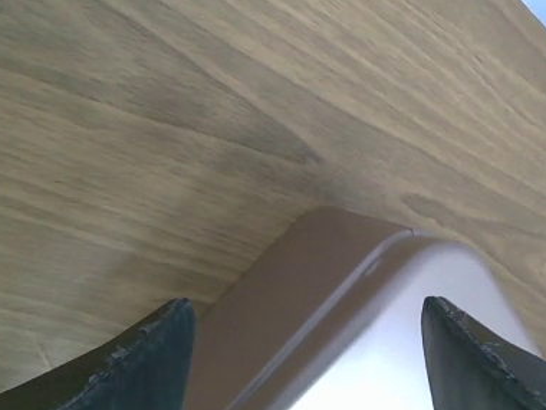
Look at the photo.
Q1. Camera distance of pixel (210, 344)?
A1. about 199 mm

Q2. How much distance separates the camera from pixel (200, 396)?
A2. about 181 mm

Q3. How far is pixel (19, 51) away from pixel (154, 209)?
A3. about 63 mm

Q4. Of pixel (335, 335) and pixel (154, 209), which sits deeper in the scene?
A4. pixel (154, 209)

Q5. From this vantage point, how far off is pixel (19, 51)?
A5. about 174 mm

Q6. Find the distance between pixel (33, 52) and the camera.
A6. about 176 mm

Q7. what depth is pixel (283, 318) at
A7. about 185 mm

